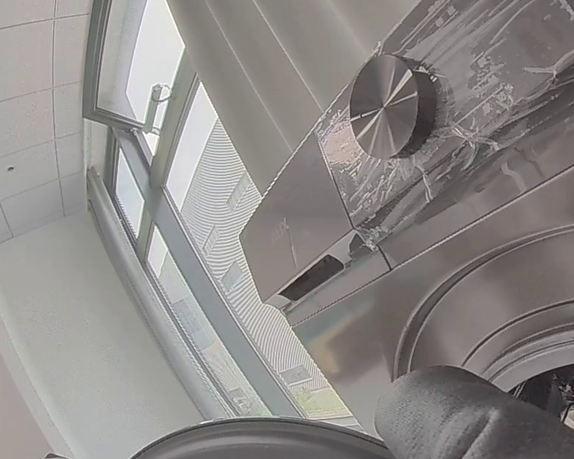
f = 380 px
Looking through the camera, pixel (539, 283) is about 18.3 cm away.
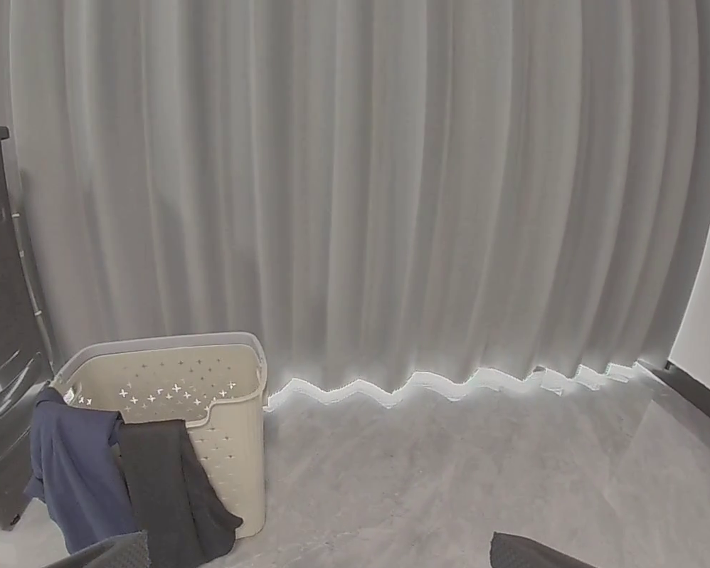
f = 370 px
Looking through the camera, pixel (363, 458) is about 86.4 cm away.
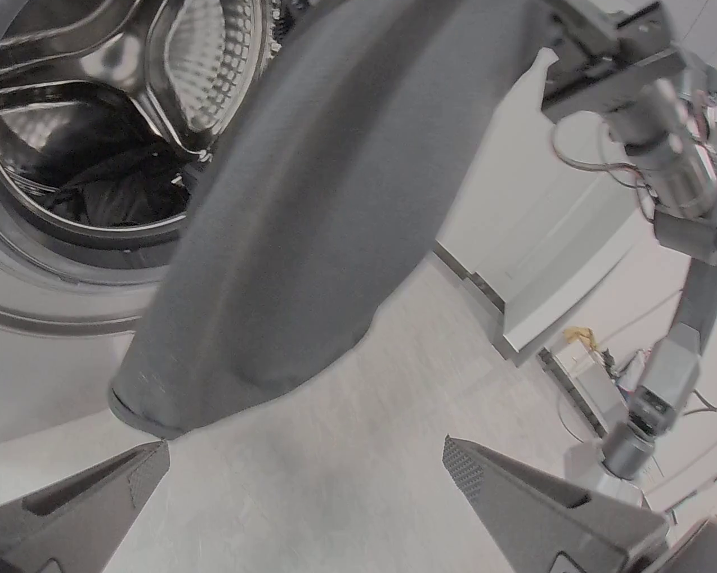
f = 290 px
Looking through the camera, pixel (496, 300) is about 252.2 cm away.
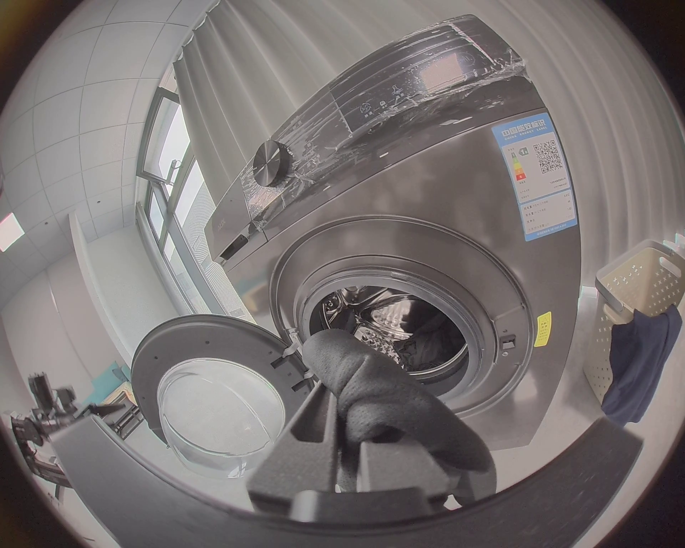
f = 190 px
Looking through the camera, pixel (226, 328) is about 31.3 cm away.
